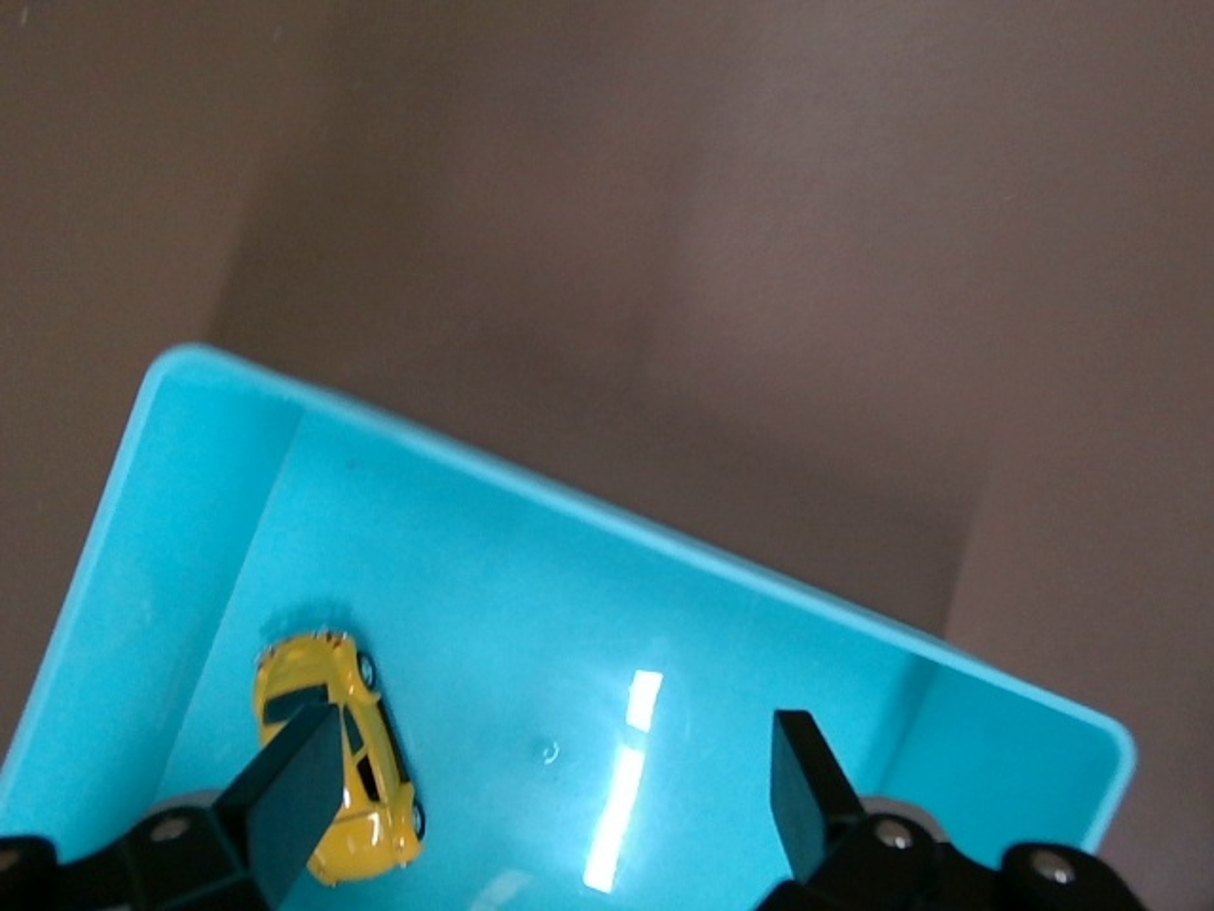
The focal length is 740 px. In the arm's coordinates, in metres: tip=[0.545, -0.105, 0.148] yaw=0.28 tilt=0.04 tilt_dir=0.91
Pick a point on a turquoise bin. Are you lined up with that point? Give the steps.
Turquoise bin: at (588, 665)
Where the gripper would land: (570, 565)
Error right in the image ≈ 0.007 m
Error up in the image ≈ -0.045 m
Image right, in the arm's axes = (cos(yaw), sin(yaw)) = (cos(0.28), sin(0.28)) = (0.961, 0.276)
Image up, in the arm's axes = (-sin(yaw), cos(yaw)) = (-0.276, 0.961)
Move = error right · image right + error up · image up = 0.007 · (0.961, 0.276) + (-0.045) · (-0.276, 0.961) = (0.019, -0.041) m
Target = tip + move = (0.545, -0.105) + (0.019, -0.041) = (0.564, -0.146) m
Distance to move = √(0.019² + (-0.041)²) = 0.045 m
Lined up (within 0.02 m)? 0.045 ≥ 0.02, so no
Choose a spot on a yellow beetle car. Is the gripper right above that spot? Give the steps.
Yellow beetle car: at (376, 830)
Where the gripper would land: (570, 565)
Error right in the image ≈ -0.080 m
Error up in the image ≈ -0.101 m
Image right, in the arm's axes = (cos(yaw), sin(yaw)) = (cos(0.28), sin(0.28)) = (0.961, 0.276)
Image up, in the arm's axes = (-sin(yaw), cos(yaw)) = (-0.276, 0.961)
Move = error right · image right + error up · image up = -0.080 · (0.961, 0.276) + (-0.101) · (-0.276, 0.961) = (-0.049, -0.119) m
Target = tip + move = (0.545, -0.105) + (-0.049, -0.119) = (0.496, -0.224) m
Distance to move = √((-0.049)² + (-0.119)²) = 0.129 m
Lined up (within 0.02 m)? 0.129 ≥ 0.02, so no
